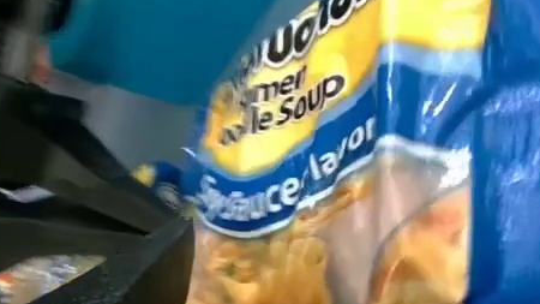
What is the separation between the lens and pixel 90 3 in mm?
146

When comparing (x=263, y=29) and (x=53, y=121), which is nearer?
(x=53, y=121)

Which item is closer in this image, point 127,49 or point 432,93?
point 432,93

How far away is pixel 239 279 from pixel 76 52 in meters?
0.114

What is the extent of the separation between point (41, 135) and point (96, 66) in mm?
42

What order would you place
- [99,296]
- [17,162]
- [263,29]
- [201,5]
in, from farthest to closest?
1. [263,29]
2. [201,5]
3. [17,162]
4. [99,296]

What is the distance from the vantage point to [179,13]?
16.2 cm

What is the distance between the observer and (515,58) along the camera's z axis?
6.5 cm

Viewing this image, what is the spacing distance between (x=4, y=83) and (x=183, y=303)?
10.1 cm

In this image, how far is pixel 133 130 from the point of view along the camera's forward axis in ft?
0.896

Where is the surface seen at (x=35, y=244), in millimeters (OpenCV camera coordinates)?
(-85, 34, 141)

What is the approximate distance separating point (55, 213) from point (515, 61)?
15.1 centimetres

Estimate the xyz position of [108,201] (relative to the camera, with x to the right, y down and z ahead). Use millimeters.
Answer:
(-59, 18, 144)

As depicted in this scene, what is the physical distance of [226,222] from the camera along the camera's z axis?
4.51 inches

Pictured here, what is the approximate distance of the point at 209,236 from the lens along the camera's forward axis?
11.9 centimetres

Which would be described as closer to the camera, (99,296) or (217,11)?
(99,296)

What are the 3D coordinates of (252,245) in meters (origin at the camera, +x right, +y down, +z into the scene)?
(-0.005, 0.025, 0.104)

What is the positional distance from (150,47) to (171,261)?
10.9cm

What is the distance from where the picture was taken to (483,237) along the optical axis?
2.43 inches

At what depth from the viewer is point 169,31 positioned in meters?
0.166

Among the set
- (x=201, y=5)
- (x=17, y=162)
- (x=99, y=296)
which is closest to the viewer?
(x=99, y=296)

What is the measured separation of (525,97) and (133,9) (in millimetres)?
136

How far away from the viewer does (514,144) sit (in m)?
0.063
